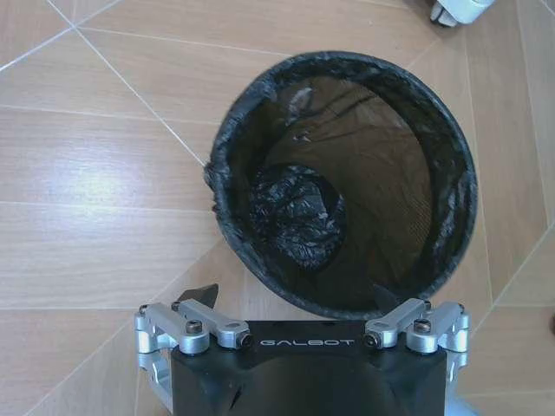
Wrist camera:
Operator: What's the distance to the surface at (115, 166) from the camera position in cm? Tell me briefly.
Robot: The surface at (115, 166) appears at a camera distance of 50.7 centimeters.
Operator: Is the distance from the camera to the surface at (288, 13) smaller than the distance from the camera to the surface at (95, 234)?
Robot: no
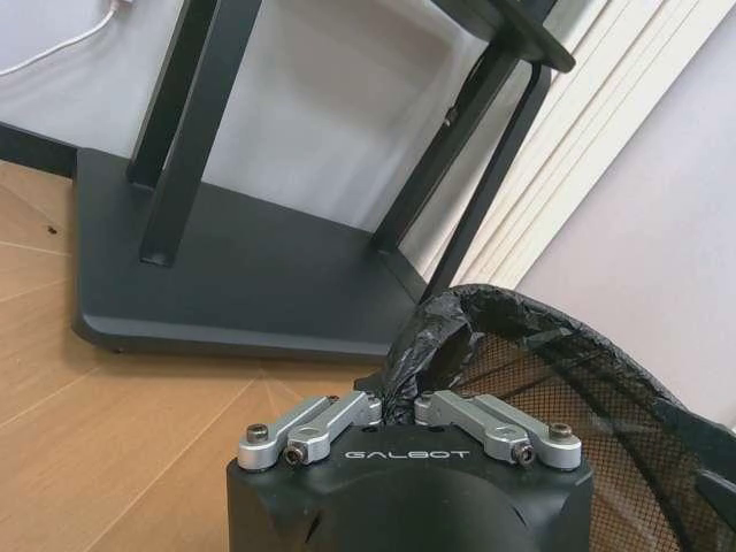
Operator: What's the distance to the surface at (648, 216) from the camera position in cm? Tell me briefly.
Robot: The surface at (648, 216) appears at a camera distance of 109.8 centimeters.
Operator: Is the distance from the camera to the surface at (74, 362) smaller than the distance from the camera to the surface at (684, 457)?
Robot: no
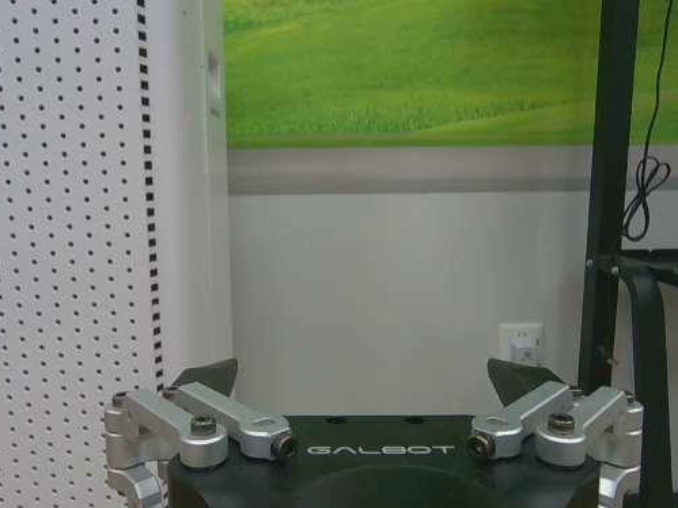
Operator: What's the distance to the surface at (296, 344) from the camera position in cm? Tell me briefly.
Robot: The surface at (296, 344) appears at a camera distance of 105.3 centimeters.
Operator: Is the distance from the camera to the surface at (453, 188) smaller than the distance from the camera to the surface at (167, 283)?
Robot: no
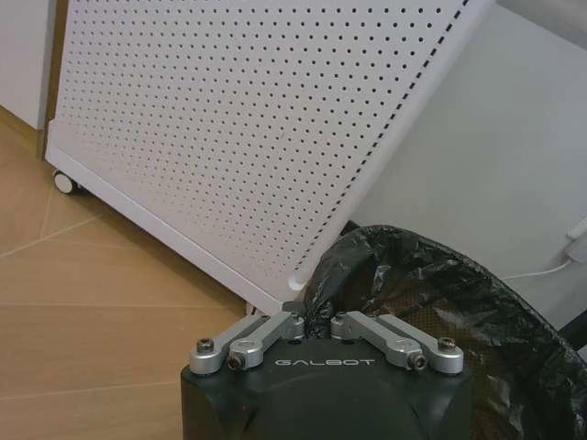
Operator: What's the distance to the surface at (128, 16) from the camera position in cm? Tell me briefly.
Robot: The surface at (128, 16) appears at a camera distance of 52.6 centimeters.
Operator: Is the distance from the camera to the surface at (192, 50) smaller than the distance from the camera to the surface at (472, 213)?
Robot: yes
